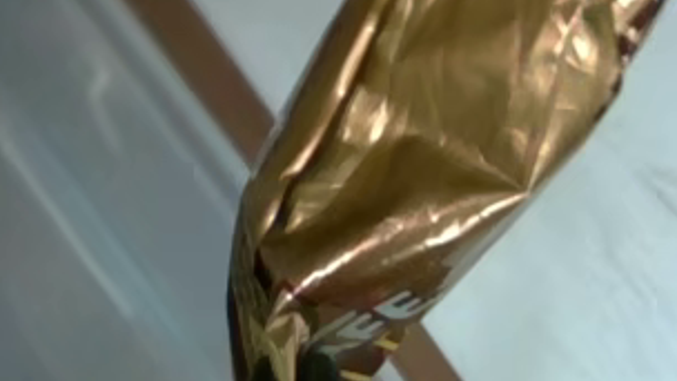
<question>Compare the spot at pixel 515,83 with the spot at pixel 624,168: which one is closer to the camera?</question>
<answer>spot at pixel 515,83</answer>
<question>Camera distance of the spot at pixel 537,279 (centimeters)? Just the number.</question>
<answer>42.1</answer>
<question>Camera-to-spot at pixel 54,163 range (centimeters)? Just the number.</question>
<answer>33.9</answer>
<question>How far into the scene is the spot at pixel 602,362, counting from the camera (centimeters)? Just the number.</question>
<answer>41.8</answer>
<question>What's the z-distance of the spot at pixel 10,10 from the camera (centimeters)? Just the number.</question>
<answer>31.2</answer>
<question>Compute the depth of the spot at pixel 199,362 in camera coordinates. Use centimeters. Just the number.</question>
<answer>33.8</answer>
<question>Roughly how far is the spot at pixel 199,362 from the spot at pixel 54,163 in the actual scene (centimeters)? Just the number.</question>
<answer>11.6</answer>
